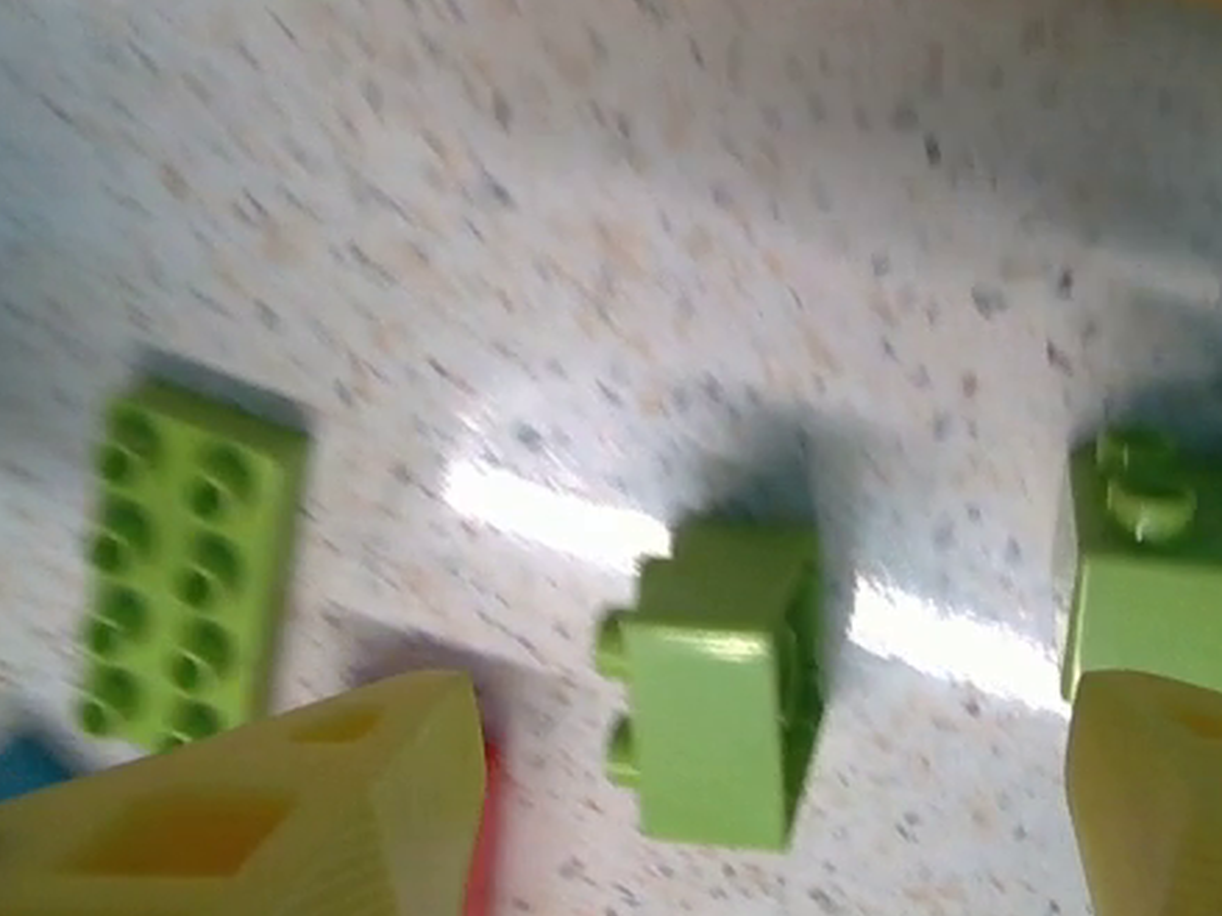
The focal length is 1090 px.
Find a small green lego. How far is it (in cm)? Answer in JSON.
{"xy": [716, 689], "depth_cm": 13.1}
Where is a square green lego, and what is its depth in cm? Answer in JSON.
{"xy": [1220, 577], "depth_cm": 11.4}
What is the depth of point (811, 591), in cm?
15.3
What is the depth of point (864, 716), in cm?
16.4
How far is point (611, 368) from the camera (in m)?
0.159
